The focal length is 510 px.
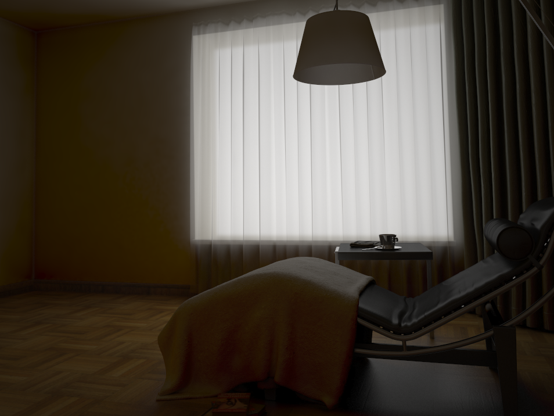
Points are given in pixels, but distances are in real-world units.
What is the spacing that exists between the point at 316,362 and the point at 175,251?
2588 mm

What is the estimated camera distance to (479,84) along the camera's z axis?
11.0 feet

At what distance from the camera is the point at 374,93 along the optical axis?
12.5 ft

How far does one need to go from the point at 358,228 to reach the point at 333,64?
1.54 meters

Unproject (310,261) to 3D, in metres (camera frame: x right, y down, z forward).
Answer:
(0.17, 0.26, 2.53)

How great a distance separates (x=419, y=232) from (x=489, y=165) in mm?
694

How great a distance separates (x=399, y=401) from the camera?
2.12 meters

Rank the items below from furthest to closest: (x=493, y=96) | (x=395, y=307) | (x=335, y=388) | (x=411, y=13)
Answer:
(x=411, y=13), (x=493, y=96), (x=395, y=307), (x=335, y=388)

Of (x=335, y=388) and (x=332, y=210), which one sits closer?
(x=335, y=388)

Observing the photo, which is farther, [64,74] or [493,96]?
[64,74]

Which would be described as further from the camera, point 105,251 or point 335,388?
point 105,251

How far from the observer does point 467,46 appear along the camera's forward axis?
11.2ft

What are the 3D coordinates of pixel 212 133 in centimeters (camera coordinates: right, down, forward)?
(-54, -62, 423)

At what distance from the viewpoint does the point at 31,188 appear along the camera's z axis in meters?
4.85

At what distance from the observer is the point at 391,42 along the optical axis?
12.4 feet

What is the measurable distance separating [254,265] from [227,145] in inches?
39.2

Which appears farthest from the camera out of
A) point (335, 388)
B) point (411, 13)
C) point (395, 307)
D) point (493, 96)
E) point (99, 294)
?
point (99, 294)

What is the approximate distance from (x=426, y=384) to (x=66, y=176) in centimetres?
375

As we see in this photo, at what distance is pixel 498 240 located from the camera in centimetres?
192

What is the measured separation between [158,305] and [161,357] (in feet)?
4.35

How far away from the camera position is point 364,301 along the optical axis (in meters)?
2.18

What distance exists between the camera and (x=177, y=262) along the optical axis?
4.45 metres

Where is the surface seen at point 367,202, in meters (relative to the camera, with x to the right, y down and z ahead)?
(0.69, -0.04, 3.88)
